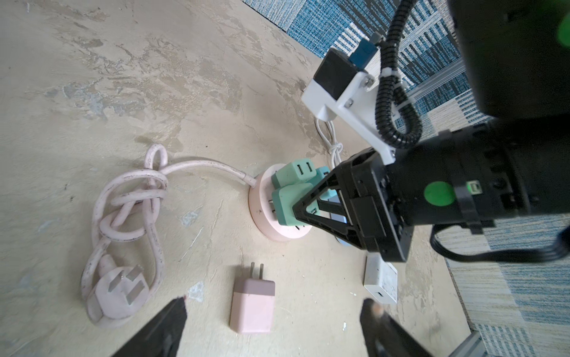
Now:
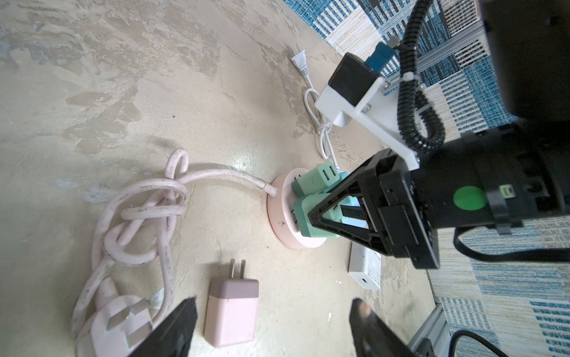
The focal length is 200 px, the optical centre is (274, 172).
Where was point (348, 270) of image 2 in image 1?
[363, 284]
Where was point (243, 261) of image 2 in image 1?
[262, 265]
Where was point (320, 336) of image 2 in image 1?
[334, 343]
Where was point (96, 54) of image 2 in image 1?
[154, 104]
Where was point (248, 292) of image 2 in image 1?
[266, 291]
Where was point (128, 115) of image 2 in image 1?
[174, 147]
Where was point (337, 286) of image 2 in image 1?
[352, 298]
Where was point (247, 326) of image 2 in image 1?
[265, 319]
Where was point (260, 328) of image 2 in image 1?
[277, 326]
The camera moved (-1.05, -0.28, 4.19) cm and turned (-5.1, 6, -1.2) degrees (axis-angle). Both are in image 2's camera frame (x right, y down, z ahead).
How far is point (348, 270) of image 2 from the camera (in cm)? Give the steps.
Match in image 1: (363, 284)
Lens distortion: small, but non-square pixels can throw off triangulation
Estimated depth ≈ 33.6 cm
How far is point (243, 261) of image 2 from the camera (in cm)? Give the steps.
Match in image 1: (262, 265)
Lens distortion: small, but non-square pixels can throw off triangulation
Estimated depth ≈ 21.1 cm
